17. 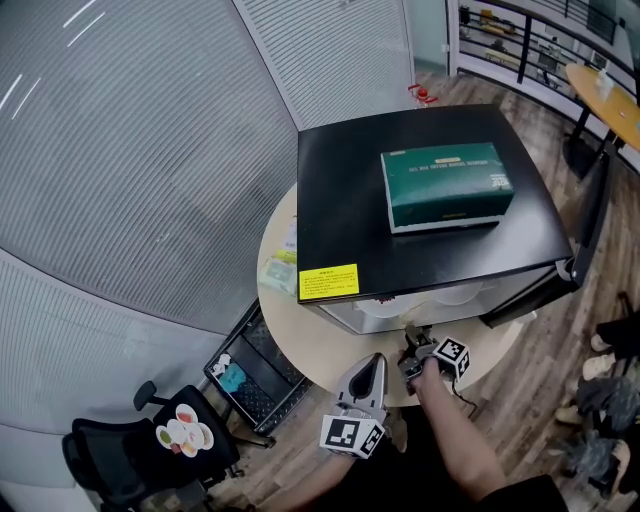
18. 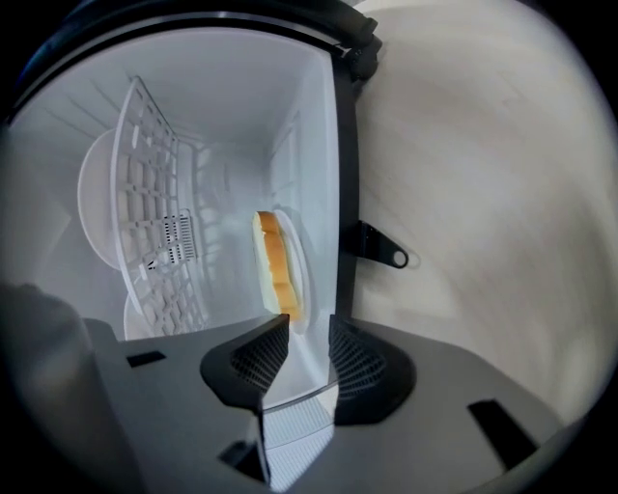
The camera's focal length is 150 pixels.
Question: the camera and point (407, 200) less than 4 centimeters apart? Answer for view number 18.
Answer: no

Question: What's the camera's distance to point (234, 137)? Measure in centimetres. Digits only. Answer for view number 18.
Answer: 19.7

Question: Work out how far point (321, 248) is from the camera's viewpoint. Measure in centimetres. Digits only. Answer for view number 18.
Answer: 12.0

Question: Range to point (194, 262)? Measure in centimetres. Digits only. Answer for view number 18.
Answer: 23.3

